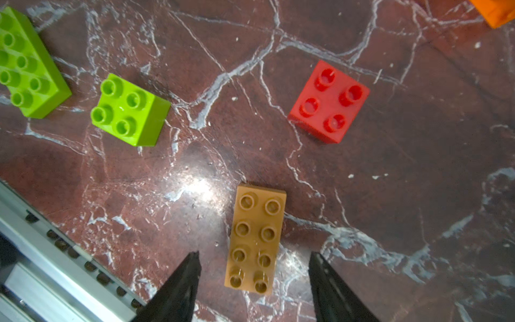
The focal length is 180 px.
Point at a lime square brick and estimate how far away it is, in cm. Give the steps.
Pixel: (128, 110)
Edge pixels: (117, 137), (141, 88)
Size in the image = √((141 − 117)² + (137 − 88)²) = 55 px
True size ≈ 3.0 cm
Depth = focal length × true size / size in the image = 180 × 3.0 / 55 = 9.8 cm
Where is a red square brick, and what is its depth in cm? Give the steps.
Pixel: (329, 101)
Edge pixels: (303, 89), (353, 119)
Size in the image = √((353 − 303)² + (119 − 89)²) = 58 px
True size ≈ 3.2 cm
Depth = focal length × true size / size in the image = 180 × 3.2 / 58 = 9.9 cm
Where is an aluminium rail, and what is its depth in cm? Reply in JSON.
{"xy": [55, 251], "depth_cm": 14.3}
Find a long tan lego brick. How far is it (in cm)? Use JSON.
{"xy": [258, 236], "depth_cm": 11.5}
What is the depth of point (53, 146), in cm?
13.5
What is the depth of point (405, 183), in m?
0.12
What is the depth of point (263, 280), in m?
0.11
